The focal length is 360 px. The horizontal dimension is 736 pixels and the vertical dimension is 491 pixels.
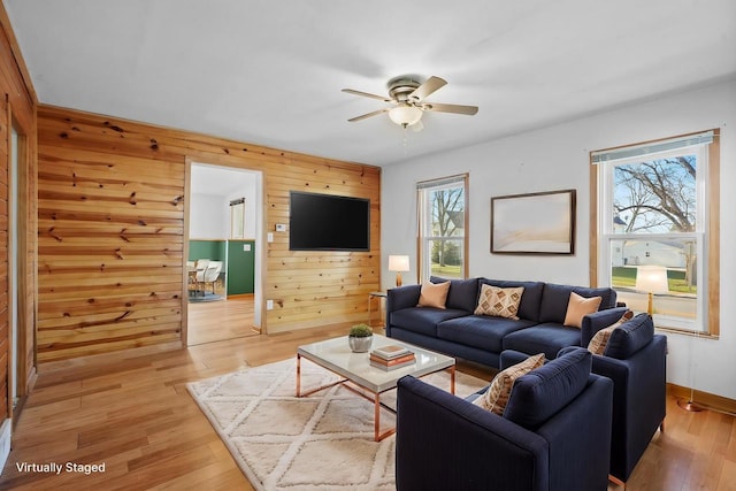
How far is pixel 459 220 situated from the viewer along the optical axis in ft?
16.0

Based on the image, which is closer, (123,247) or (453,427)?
(453,427)

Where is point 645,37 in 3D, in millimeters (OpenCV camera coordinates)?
(1697, -1272, 2215)

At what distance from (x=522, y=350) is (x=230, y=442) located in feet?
7.36

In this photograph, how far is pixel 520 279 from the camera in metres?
4.10

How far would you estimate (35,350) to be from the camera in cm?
331

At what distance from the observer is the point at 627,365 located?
180cm

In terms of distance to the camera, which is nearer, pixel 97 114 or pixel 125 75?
pixel 125 75

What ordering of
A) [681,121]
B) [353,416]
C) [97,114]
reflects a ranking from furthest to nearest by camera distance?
[97,114] > [681,121] > [353,416]

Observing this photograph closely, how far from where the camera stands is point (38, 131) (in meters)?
3.34

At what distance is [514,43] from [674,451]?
8.74ft

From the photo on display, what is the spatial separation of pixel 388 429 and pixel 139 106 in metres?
3.51

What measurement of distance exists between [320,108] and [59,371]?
3458mm

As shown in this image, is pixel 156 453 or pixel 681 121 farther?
pixel 681 121

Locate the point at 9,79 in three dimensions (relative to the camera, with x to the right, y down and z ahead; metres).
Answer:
(-2.27, -1.05, 2.29)

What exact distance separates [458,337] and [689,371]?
5.98ft

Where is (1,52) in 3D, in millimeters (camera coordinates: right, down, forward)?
(-2118, -1117, 2096)

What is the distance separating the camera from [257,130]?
408 cm

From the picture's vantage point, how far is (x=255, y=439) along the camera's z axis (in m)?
2.22

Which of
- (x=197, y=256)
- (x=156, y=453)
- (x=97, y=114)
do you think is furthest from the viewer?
(x=197, y=256)

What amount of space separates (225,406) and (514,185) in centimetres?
363

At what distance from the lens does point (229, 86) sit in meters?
2.96

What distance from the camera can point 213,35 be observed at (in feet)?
7.34
